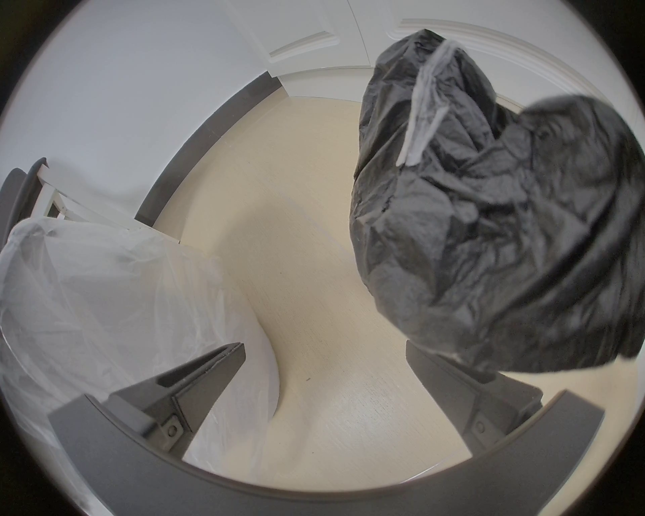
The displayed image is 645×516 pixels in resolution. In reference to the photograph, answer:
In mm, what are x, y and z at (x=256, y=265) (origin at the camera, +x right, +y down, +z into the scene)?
(-97, 9, 245)

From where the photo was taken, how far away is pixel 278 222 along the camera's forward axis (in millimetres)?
255

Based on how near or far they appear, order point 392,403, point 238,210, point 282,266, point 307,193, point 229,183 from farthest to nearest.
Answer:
point 229,183 > point 238,210 > point 307,193 > point 282,266 > point 392,403

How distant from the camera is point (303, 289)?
0.670 feet

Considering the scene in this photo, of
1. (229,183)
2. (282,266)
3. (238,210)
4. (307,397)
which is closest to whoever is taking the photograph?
(307,397)

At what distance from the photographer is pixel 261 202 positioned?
0.946 feet

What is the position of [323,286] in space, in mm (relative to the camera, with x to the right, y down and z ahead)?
(1, 31, 196)

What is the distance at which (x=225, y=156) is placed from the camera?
0.449 metres

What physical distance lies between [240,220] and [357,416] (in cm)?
33.3

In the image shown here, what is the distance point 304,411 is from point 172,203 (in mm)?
792

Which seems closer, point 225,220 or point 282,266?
point 282,266

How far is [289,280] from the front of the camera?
0.216 meters

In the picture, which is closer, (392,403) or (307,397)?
(392,403)

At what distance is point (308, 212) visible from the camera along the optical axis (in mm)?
239

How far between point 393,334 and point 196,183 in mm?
678

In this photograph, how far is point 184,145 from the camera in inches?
19.27

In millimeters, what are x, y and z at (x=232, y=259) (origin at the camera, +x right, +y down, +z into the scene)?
(-151, 0, 271)

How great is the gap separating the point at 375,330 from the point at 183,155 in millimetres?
852

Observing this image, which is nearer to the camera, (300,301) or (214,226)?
(300,301)

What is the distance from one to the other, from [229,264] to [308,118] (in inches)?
14.37

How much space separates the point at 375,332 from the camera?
0.524 feet

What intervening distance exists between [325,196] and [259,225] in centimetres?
11.7

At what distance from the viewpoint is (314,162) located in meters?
0.271
